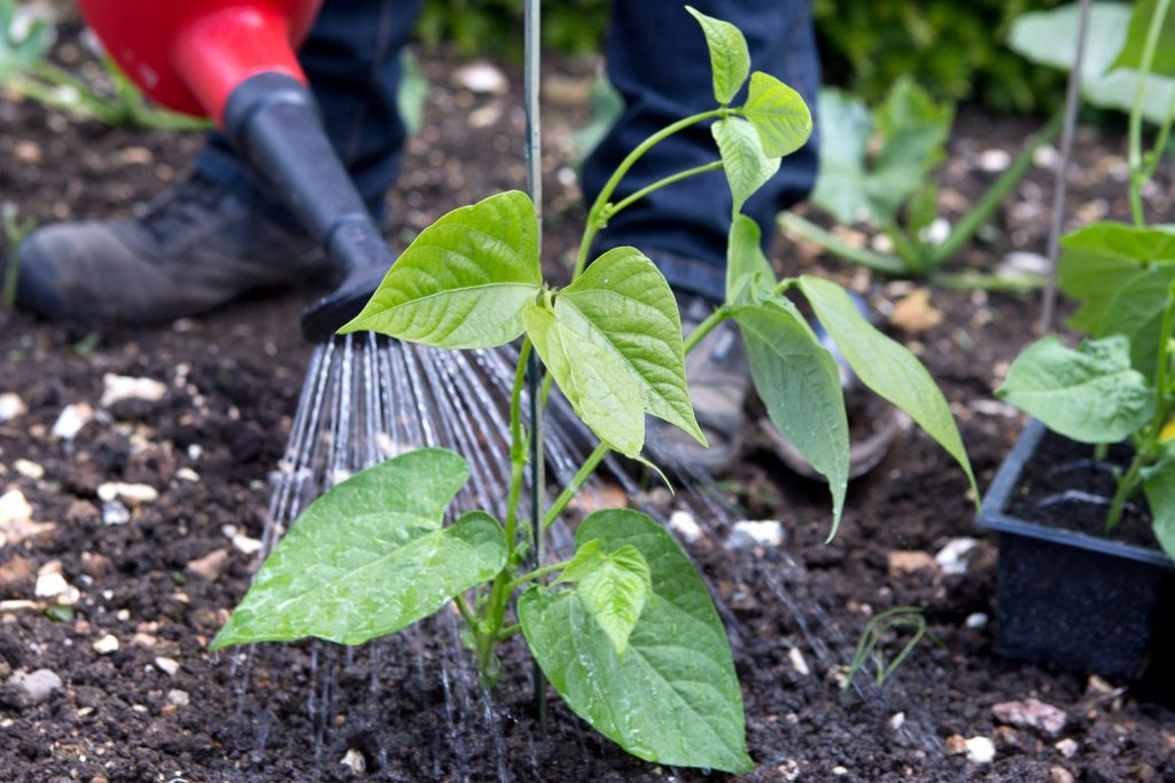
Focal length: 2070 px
<question>Is the green leaf at [372, 557] set back farther from the camera than the grey walking boot at [162, 259]? Format: JSON</question>
<answer>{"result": false}</answer>
<question>How far does point [810, 654] lie from the point of view of this shot, in metres? Round it. Format: JSON</question>
<answer>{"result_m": 1.2}</answer>
<question>What's the difference between how far point [720, 490] is and how far point [1131, 562] is from the camera, in metres? Round it. Format: JSON</question>
<answer>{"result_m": 0.2}</answer>
<question>the camera and point [1072, 499] less than 2 m apart? Format: JSON</question>
<answer>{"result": true}</answer>
<question>From the green leaf at [372, 557], how far is the grey walking boot at [162, 259], in metres? Round it. Format: JSON</question>
<answer>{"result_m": 0.6}</answer>
